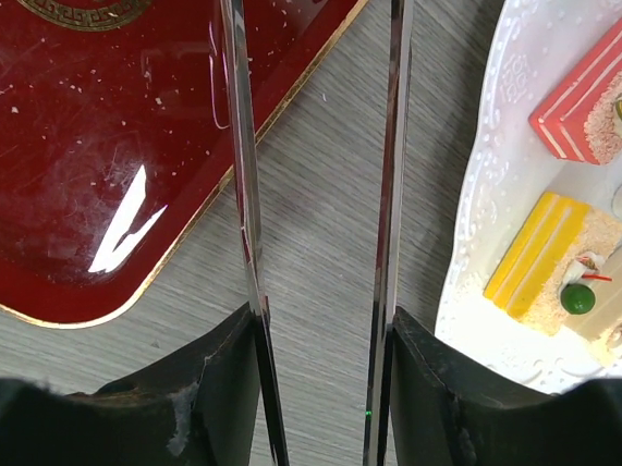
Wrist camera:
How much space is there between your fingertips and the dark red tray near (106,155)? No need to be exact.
Close to 0.10 m.
